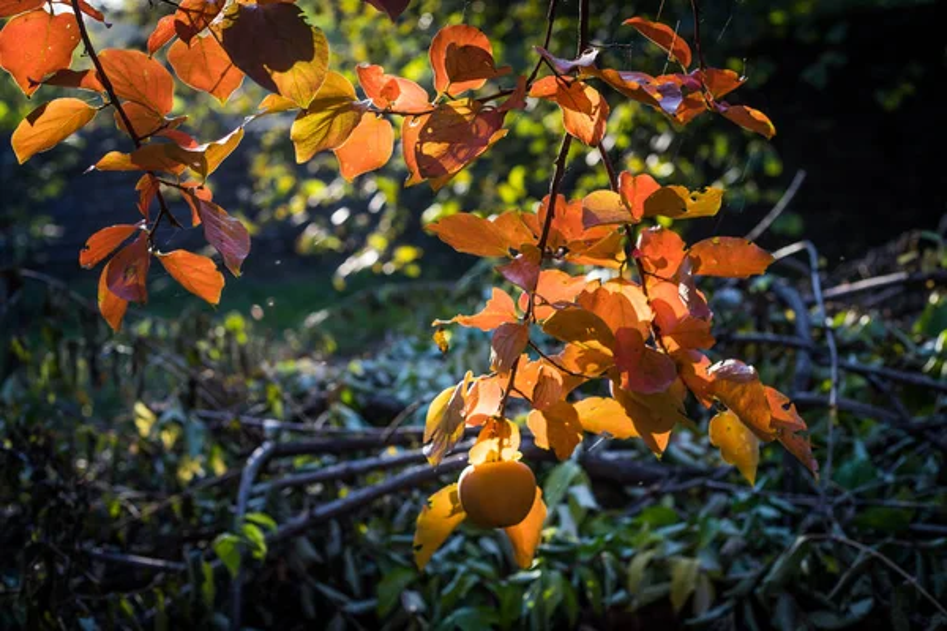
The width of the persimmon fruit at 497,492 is 0.2 feet.
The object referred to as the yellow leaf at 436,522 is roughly 0.3 feet long.
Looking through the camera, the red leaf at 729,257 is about 4.0 feet away.
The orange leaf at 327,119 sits 3.8 feet from the camera.
